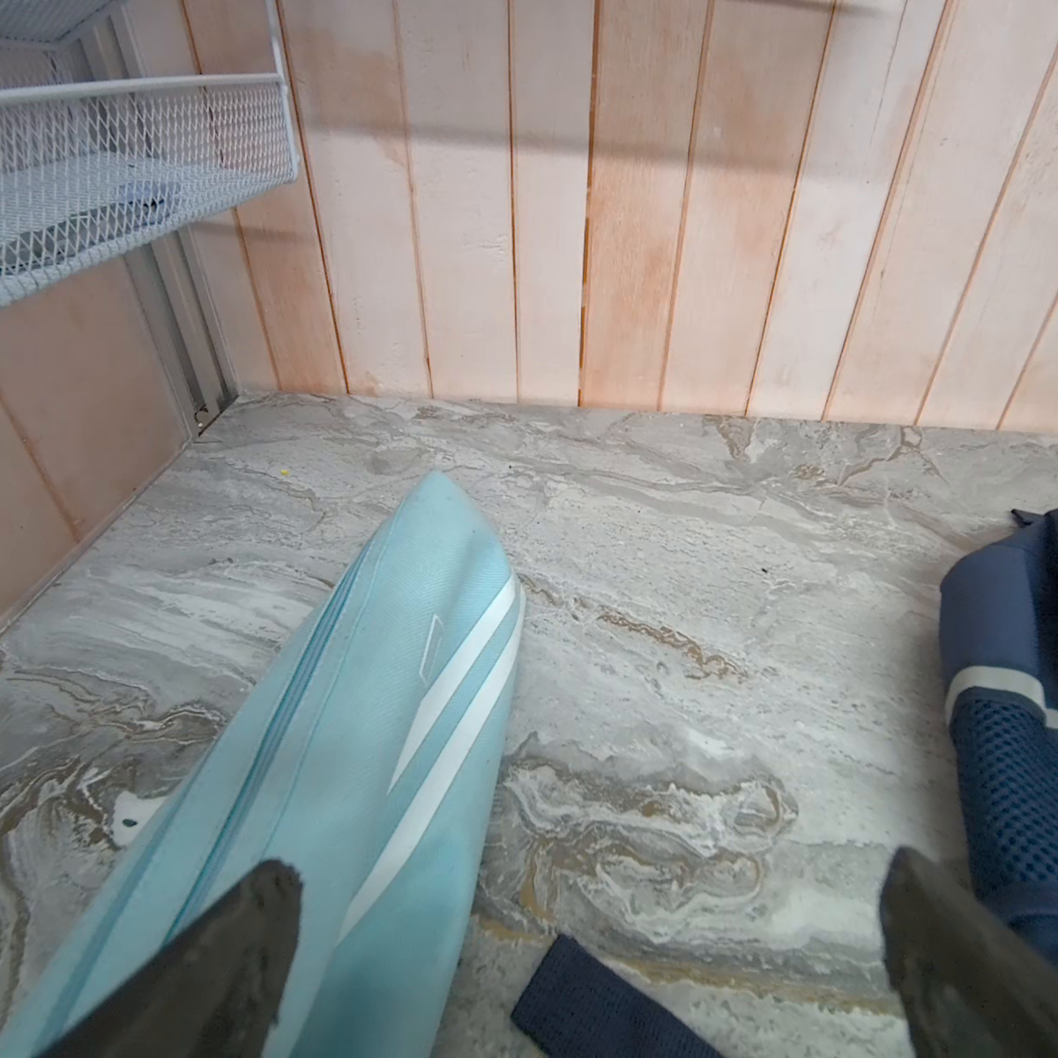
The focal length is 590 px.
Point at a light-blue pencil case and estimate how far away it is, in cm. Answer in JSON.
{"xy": [353, 778], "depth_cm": 15.2}
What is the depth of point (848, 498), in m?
0.369
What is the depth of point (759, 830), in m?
0.208
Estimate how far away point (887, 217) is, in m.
0.413
